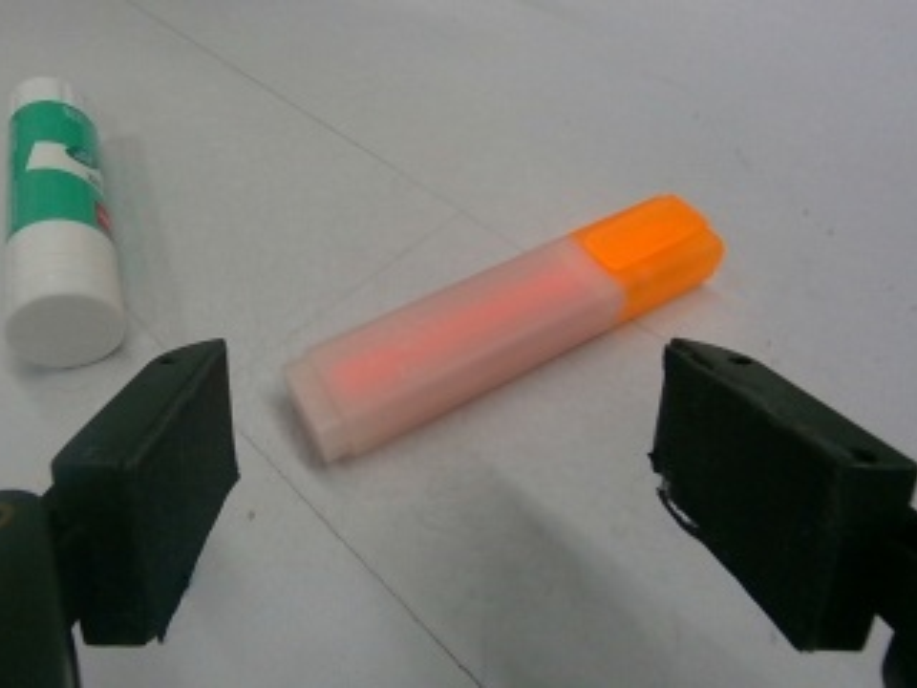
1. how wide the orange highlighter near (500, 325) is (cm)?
Roughly 2.7 cm
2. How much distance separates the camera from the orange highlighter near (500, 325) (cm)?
Roughly 14.4 cm
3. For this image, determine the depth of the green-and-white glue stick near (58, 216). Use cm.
Roughly 15.1 cm
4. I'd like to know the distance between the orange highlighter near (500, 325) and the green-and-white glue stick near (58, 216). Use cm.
Roughly 11.0 cm
